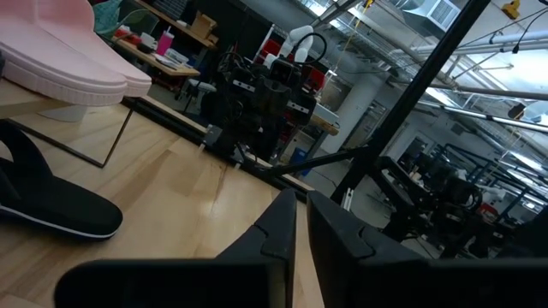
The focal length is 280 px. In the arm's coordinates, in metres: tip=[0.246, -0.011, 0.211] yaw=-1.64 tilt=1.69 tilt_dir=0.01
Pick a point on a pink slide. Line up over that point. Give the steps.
Pink slide: pixel (51, 51)
Spot straight below the gripper: below the picture
Offset right in the picture ≈ -0.225 m
Offset up in the picture ≈ 0.157 m
Picture right, in the arm's axes = (cos(yaw), sin(yaw)) = (cos(-1.64), sin(-1.64)) = (-0.069, -0.998)
Picture up, in the arm's axes = (-sin(yaw), cos(yaw)) = (0.998, -0.069)
Move = offset right × picture right + offset up × picture up = -0.225 × (-0.069, -0.998) + 0.157 × (0.998, -0.069) = (0.172, 0.214) m
New position = tip + move = (0.246, -0.011) + (0.172, 0.214) = (0.418, 0.203) m
Length of the move = √(0.172² + 0.214²) = 0.275 m
Lined up to begin with (within 0.02 m)? 0.275 ≥ 0.02, so no
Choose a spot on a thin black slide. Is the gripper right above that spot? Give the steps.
Thin black slide: pixel (51, 205)
Spot straight below the gripper: below the picture
Offset right in the picture ≈ -0.172 m
Offset up in the picture ≈ 0.167 m
Picture right, in the arm's axes = (cos(yaw), sin(yaw)) = (cos(-1.64), sin(-1.64)) = (-0.069, -0.998)
Picture up, in the arm's axes = (-sin(yaw), cos(yaw)) = (0.998, -0.069)
Move = offset right × picture right + offset up × picture up = -0.172 × (-0.069, -0.998) + 0.167 × (0.998, -0.069) = (0.179, 0.160) m
New position = tip + move = (0.246, -0.011) + (0.179, 0.160) = (0.425, 0.149) m
Length of the move = √(0.179² + 0.160²) = 0.240 m
Lined up (within 0.02 m)? 0.240 ≥ 0.02, so no
